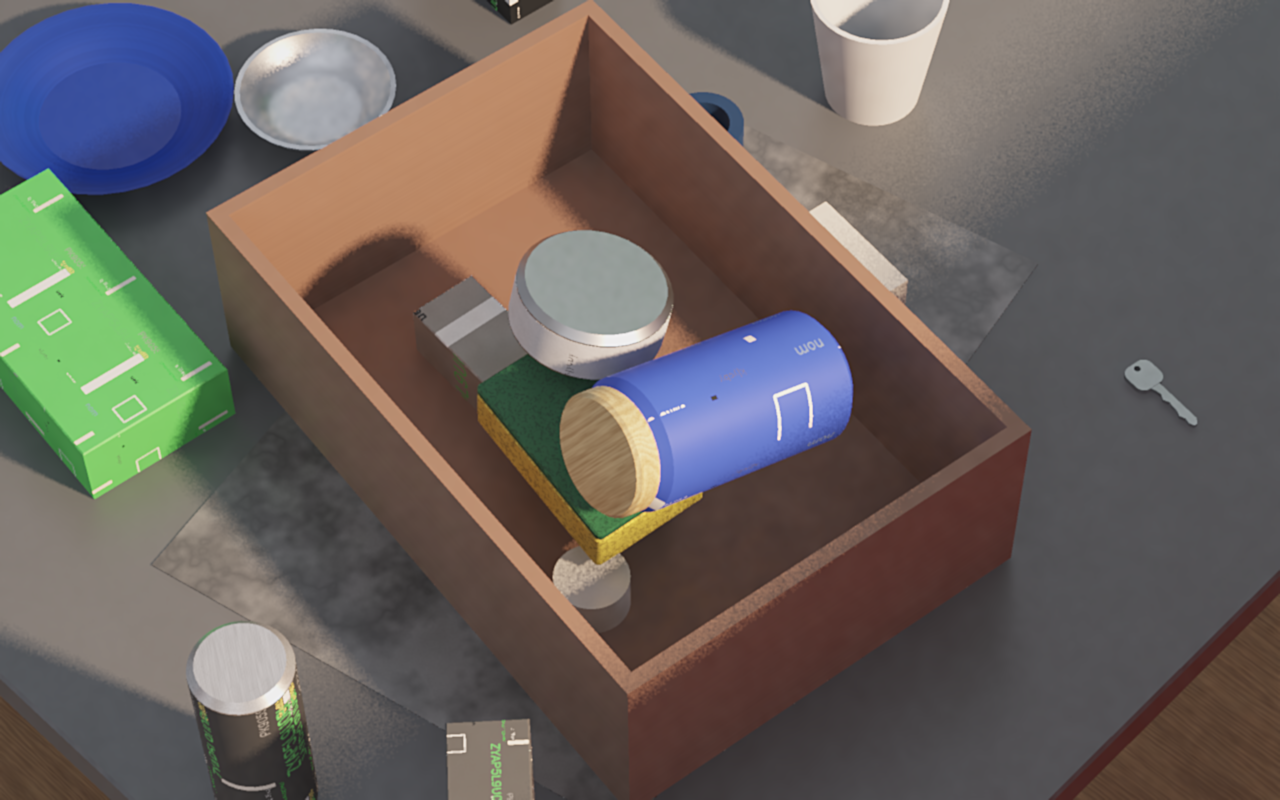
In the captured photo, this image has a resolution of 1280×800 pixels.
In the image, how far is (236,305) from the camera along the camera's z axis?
1756 millimetres

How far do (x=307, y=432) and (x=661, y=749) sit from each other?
0.994 feet

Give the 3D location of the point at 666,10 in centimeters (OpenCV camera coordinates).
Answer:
(1.6, -24.2, 196.2)

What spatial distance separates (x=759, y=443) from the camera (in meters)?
1.619

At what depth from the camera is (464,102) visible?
177.8cm

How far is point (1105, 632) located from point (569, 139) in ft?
1.442

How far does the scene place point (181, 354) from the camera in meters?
1.753

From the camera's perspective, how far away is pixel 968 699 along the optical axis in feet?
5.478

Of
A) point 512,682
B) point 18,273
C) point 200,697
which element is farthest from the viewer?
point 18,273

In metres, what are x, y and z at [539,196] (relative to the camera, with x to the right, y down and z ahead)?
(-0.059, -0.120, 1.870)

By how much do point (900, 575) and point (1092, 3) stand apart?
0.488 metres

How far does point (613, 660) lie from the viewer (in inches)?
60.79

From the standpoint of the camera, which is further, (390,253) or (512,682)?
(390,253)

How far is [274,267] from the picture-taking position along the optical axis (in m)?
1.690

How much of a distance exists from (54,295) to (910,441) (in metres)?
0.487

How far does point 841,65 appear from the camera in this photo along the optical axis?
6.108 ft

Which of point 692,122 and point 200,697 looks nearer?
point 200,697
